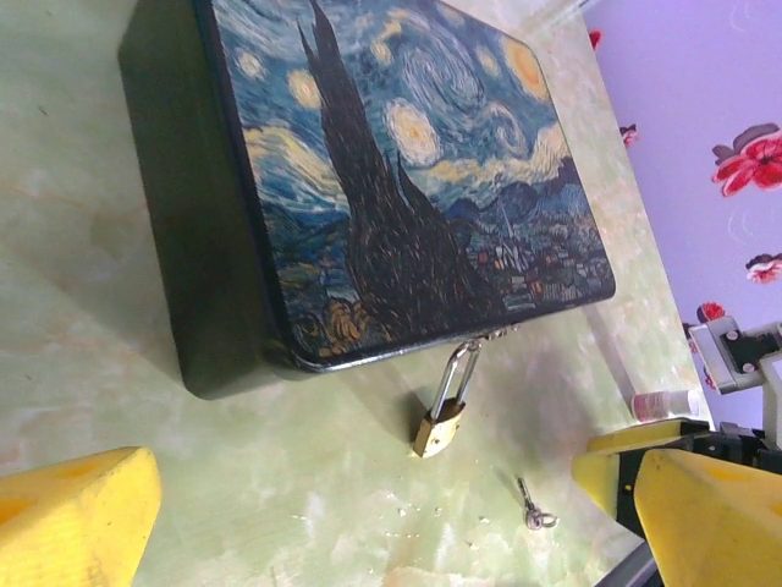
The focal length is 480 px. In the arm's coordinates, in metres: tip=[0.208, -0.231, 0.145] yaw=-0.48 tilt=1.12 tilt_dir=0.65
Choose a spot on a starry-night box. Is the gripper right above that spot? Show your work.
Starry-night box: pixel (403, 184)
Going straight down, the gripper lands at: (172, 475)
Error right in the picture ≈ 0.040 m
Error up in the picture ≈ 0.109 m
Picture right, in the arm's axes = (cos(yaw), sin(yaw)) = (cos(-0.48), sin(-0.48)) = (0.887, -0.462)
Picture up, in the arm's axes = (-sin(yaw), cos(yaw)) = (0.462, 0.887)
Move = error right × picture right + error up × picture up = 0.040 × (0.887, -0.462) + 0.109 × (0.462, 0.887) = (0.086, 0.078) m
Target = tip + move = (0.208, -0.231) + (0.086, 0.078) = (0.294, -0.153) m
Length of the move = √(0.086² + 0.078²) = 0.116 m
Lined up (within 0.02 m)? 0.116 ≥ 0.02, so no
